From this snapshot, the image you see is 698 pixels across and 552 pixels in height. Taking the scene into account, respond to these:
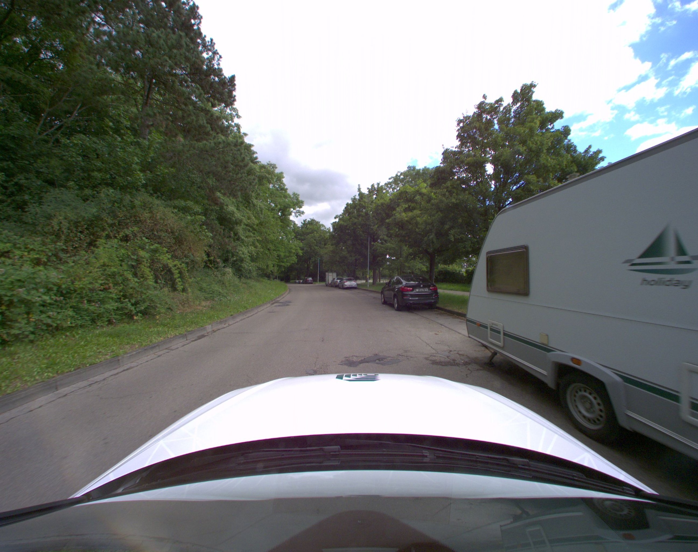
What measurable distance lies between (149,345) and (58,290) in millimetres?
2030

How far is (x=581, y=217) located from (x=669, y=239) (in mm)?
725

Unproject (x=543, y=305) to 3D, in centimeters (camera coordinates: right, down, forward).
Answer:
(216, 35, 298)

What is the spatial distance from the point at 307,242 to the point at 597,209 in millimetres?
61238

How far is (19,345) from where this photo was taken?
13.9 feet

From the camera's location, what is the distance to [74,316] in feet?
17.7

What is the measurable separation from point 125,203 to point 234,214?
8.52m

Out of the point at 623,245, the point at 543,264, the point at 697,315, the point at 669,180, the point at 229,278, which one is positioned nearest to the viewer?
the point at 697,315

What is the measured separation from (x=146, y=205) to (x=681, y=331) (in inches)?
452

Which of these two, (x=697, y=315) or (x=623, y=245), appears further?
(x=623, y=245)

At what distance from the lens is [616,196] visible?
2.15 metres

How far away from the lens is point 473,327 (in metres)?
4.61

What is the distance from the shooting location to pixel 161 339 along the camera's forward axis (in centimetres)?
586

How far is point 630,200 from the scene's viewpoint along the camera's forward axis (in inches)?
79.9

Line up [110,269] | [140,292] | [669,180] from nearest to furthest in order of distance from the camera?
[669,180], [110,269], [140,292]

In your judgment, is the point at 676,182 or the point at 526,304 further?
the point at 526,304

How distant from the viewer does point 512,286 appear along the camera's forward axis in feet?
11.7

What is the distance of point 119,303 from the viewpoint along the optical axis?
21.2ft

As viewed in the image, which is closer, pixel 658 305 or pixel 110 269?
pixel 658 305

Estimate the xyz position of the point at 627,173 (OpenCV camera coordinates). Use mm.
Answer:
(2158, -785, 2063)

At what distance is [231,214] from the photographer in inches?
623

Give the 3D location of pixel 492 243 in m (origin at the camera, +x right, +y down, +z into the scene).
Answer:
(2.12, -0.46, 4.00)

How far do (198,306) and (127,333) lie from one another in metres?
4.44
